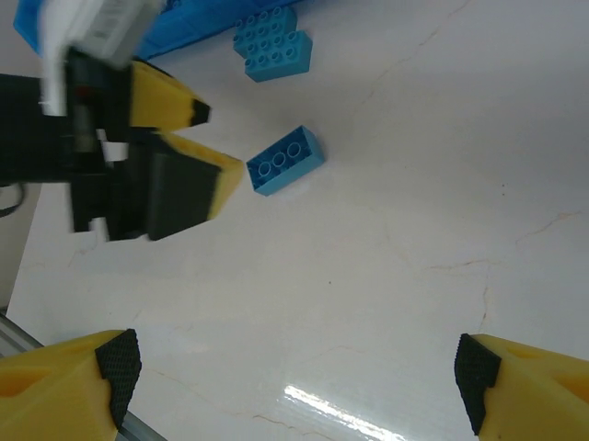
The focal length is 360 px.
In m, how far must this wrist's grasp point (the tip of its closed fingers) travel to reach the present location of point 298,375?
0.214

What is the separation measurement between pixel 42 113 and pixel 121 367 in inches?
6.02

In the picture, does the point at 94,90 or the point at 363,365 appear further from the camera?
the point at 363,365

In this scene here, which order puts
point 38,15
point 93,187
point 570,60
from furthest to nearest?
point 38,15
point 570,60
point 93,187

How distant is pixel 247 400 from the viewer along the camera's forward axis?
309 mm

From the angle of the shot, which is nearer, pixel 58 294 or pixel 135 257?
pixel 135 257

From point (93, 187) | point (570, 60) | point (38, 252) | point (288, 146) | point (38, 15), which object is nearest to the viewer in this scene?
point (93, 187)

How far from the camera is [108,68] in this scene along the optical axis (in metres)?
0.187

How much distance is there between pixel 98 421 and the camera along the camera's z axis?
0.077 meters

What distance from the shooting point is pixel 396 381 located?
0.812 ft

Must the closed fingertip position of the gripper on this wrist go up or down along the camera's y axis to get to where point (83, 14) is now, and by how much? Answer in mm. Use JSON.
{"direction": "up", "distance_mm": 123}

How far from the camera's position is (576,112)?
221mm

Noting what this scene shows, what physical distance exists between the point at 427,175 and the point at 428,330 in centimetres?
10.9

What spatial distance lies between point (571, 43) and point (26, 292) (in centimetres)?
71.2

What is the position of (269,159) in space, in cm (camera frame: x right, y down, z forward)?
(-2.1, -5.5, 32.4)

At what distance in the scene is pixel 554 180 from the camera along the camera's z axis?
220mm

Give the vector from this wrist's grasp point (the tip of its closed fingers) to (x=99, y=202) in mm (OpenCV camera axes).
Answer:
(-103, -43, 96)

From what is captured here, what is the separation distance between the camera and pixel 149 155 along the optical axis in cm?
17.6

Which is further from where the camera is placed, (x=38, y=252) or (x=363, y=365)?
(x=38, y=252)

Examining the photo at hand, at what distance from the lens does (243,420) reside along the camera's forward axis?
0.308 meters

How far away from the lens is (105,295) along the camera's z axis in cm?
44.4

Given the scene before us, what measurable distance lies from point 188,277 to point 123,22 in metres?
0.259

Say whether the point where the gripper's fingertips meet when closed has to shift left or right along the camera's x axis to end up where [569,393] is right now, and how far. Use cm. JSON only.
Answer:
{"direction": "right", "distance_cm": 4.7}

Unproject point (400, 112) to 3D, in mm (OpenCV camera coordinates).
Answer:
(84, -85, 282)

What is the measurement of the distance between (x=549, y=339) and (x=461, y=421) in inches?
2.87

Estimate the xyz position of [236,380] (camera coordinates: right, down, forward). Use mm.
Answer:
(-50, 142, 319)

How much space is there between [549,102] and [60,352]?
28.3 centimetres
